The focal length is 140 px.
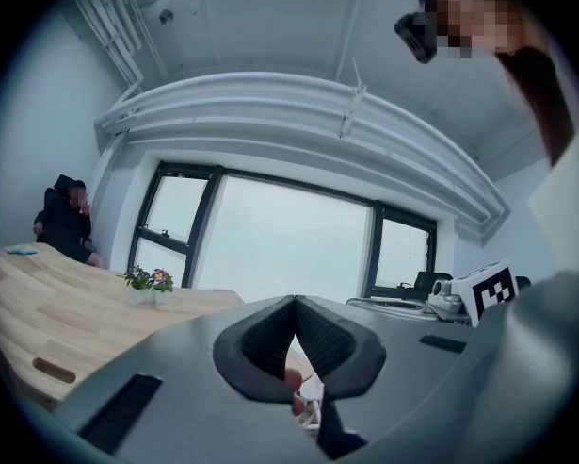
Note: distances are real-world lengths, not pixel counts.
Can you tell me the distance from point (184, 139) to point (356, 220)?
1.92m

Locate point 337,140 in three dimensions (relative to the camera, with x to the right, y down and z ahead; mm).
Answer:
(385, -730, 990)

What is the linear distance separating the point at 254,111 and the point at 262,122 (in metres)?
0.14

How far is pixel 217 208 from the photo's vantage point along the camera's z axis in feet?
4.29

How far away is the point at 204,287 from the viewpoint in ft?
3.94

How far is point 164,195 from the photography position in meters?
1.31

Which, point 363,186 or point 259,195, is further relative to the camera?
point 259,195

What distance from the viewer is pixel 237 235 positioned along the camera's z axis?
128.2 cm

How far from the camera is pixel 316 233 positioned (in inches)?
51.24

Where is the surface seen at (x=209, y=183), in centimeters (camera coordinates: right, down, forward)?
(-79.3, -47.8, 125.7)

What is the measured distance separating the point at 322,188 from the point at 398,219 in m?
0.88

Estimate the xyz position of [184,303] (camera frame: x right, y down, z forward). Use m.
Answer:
(-0.497, 0.339, 0.543)

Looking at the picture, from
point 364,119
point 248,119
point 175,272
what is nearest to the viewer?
point 364,119

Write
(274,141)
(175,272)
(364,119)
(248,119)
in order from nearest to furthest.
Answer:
(364,119) → (248,119) → (274,141) → (175,272)

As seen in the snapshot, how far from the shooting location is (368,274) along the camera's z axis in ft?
3.89

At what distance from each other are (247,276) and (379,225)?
53.29 inches

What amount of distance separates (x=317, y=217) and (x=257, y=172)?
0.73 metres

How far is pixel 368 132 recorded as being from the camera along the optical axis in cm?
78.5

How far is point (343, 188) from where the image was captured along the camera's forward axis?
4.104 feet

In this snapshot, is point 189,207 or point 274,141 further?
point 189,207

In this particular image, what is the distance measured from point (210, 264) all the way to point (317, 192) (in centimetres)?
124.6

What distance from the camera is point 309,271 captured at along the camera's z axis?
1.25m
